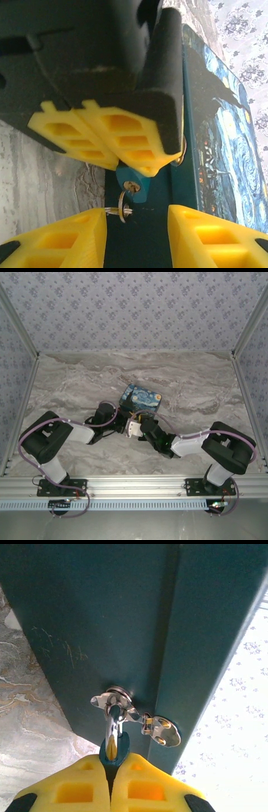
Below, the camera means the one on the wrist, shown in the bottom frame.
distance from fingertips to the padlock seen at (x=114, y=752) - 1.2 cm
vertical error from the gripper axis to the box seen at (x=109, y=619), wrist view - Up 5.9 cm
